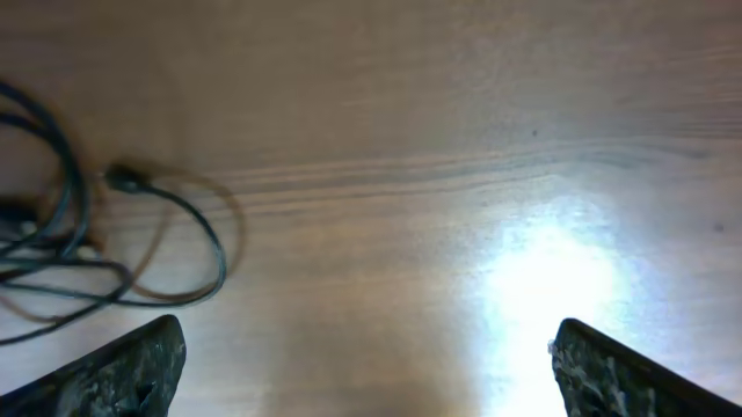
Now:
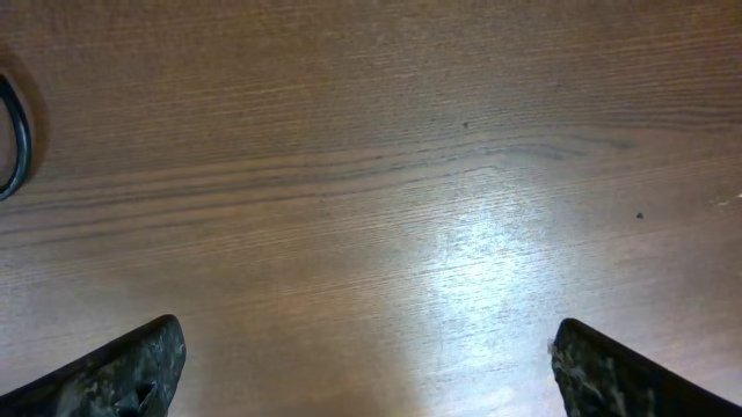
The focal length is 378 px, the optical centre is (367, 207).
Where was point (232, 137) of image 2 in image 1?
[327, 141]
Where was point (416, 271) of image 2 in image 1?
[482, 269]
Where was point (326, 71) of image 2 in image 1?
[409, 85]
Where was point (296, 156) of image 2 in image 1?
[379, 159]
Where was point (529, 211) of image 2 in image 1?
[596, 217]
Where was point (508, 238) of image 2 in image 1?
[574, 242]
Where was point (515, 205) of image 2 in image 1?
[582, 211]
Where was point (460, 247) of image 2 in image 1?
[526, 248]
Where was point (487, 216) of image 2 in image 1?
[553, 219]
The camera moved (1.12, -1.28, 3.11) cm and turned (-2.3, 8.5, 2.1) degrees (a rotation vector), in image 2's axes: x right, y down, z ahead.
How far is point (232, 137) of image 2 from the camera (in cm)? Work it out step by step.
Match in image 1: (327, 141)
Lens distortion: small
With the camera's turn undone = (327, 141) rotated by (2.3, -8.5, -2.1) degrees = (266, 126)
Disparity in x = 266 - 232 = 34 px
Pixels from centre = 266 - 367 = -101 px
Depth = (focal length × move right - pixels from centre × move ahead) / disparity = (378 × 1.12 - (-101) × 3.11) / 34 = (423.36 - (-314.11)) / 34 = 737.47 / 34 = 21.7 cm
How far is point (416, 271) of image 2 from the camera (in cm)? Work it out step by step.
Match in image 1: (482, 269)
Lens distortion: small
With the camera's turn undone = (482, 269) rotated by (2.3, -8.5, -2.1) degrees = (424, 249)
Disparity in y = 249 - 271 = -22 px
Pixels from centre = 249 - 207 = 42 px
Depth = (focal length × move down - pixels from centre × move ahead) / disparity = (378 × (-1.28) - 42 × 3.11) / (-22) = (-483.84 - 130.62) / (-22) = -614.46 / (-22) = 27.9 cm
